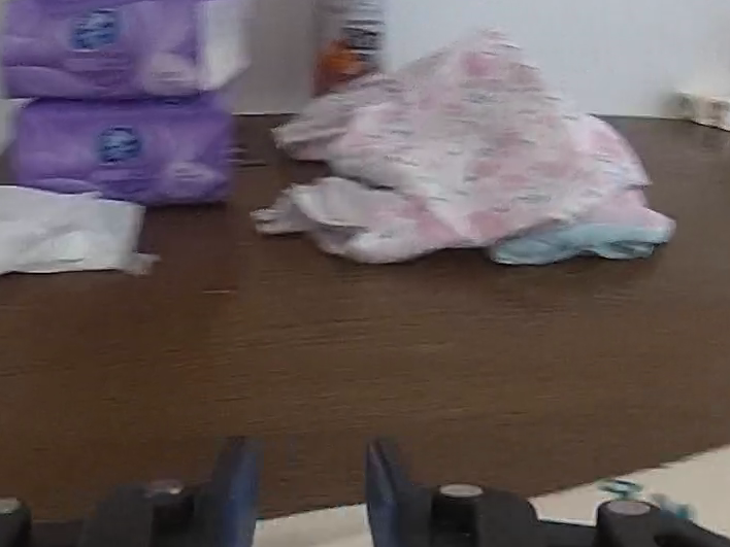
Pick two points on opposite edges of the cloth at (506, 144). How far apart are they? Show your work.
Physical size ~ 20.0 cm
Opposite edges: (286, 150), (626, 141)
Size in the image = sqrt((626 - 286)**2 + (150 - 141)**2) = 340 px
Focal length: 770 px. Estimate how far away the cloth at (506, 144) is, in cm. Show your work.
Depth = focal length * physical size / size in the image = 770 * 20.0 / 340 = 45.3 cm
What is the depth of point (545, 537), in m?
0.088
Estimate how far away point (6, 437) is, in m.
0.241
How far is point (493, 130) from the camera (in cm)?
42.5
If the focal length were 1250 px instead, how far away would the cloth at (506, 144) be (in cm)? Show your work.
Depth = focal length * physical size / size in the image = 1250 * 20.0 / 340 = 73.5 cm
